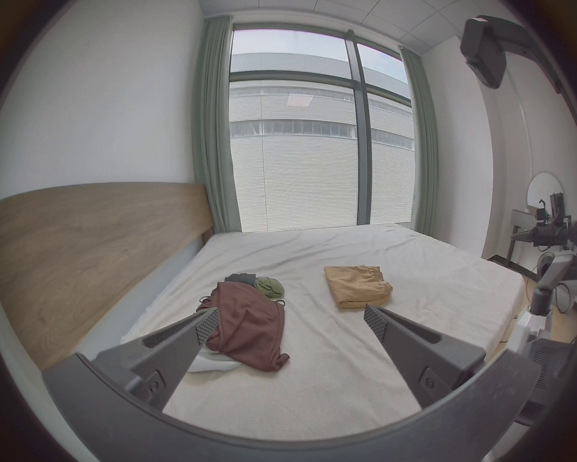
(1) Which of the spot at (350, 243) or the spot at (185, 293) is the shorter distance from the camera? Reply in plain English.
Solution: In the comparison between the spot at (350, 243) and the spot at (185, 293), the closer to the camera is the spot at (185, 293).
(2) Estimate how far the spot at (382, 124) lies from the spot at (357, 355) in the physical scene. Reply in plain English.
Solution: The vector from the spot at (357, 355) to the spot at (382, 124) has a length of 209.8 cm.
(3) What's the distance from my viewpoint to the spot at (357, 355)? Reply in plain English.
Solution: In this image, the depth of the spot at (357, 355) is roughly 31.3 cm.
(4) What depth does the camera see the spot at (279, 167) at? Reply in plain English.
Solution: The spot at (279, 167) has a depth from the camera of 147.1 cm.
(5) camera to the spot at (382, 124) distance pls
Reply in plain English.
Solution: In camera coordinates, the spot at (382, 124) has a depth of 140.6 cm.
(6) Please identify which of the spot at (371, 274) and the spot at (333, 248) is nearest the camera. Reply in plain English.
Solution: Checking the spot at (371, 274) against the spot at (333, 248), the one with less depth is the spot at (371, 274).
